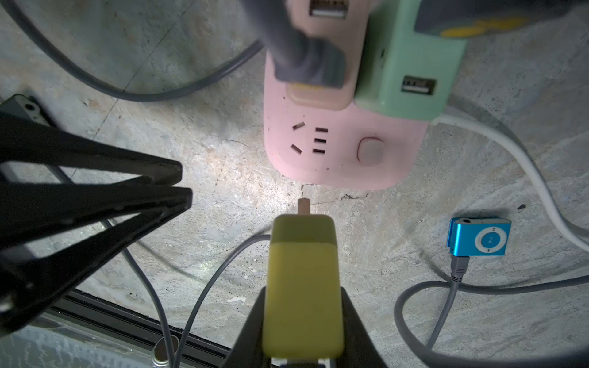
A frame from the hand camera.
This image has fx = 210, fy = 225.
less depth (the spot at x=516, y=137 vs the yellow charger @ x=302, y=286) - the yellow charger @ x=302, y=286
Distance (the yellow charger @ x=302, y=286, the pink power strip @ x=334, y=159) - 8 cm
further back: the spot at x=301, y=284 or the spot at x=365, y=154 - the spot at x=365, y=154
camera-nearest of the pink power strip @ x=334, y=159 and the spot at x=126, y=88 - the pink power strip @ x=334, y=159
